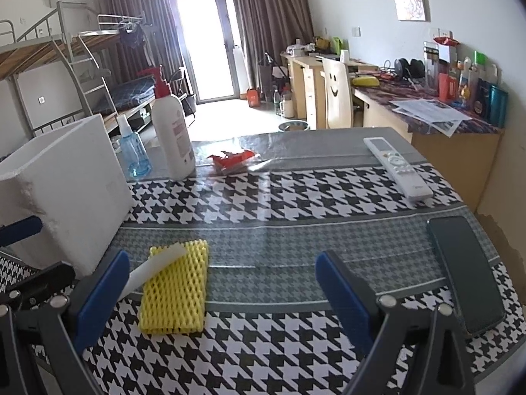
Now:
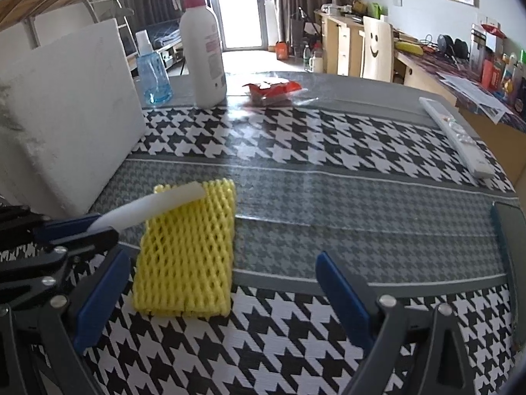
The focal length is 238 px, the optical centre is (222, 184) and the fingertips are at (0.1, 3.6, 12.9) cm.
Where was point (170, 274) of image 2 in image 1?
[164, 306]
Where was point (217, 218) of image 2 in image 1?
[195, 269]
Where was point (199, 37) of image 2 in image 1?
[168, 123]
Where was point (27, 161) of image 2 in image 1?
[49, 235]
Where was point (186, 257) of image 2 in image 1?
[174, 295]
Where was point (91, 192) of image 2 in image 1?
[96, 256]
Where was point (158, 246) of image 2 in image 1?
[156, 289]
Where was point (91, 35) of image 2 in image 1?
[82, 134]
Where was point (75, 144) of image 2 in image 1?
[82, 221]
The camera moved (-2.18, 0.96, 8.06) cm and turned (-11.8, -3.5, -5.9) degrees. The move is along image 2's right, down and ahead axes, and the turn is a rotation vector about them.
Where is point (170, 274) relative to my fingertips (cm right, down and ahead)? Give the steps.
In image 1: (164, 306)
Lens distortion: too large to triangulate
Depth by eye ~ 14.3 cm
Right of the camera ~ -3.4 cm
Down from the camera ~ 5.7 cm
Offset = (right, down, depth) - fingertips = (-3.4, 5.7, 14.3) - (0.1, 3.6, 12.9) = (-3.5, 2.1, 1.4) cm
Between the fingers? no
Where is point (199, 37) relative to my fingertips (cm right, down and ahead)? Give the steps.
In image 1: (168, 123)
Lens distortion: too large to triangulate
Depth by eye ~ 25.9 cm
Right of the camera ~ -2.9 cm
Down from the camera ~ -18.7 cm
Offset = (right, down, depth) - fingertips = (-2.9, -18.7, 25.9) - (0.1, 3.6, 12.9) = (-3.0, -22.3, 13.0) cm
Between the fingers? no
